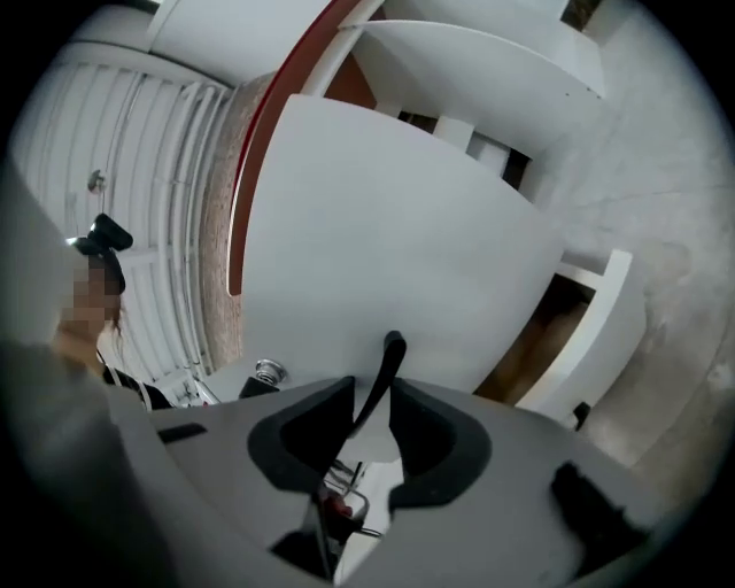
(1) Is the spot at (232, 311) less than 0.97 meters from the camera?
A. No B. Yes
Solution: A
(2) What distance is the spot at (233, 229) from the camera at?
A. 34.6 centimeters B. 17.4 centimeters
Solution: A
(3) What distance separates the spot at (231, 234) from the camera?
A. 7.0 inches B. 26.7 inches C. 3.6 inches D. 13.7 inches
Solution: D
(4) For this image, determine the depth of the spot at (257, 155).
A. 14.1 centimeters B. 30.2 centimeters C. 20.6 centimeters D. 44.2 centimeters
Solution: B
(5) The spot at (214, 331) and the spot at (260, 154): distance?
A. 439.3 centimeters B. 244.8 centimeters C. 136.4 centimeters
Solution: B
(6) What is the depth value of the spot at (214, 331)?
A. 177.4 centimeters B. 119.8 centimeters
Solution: A
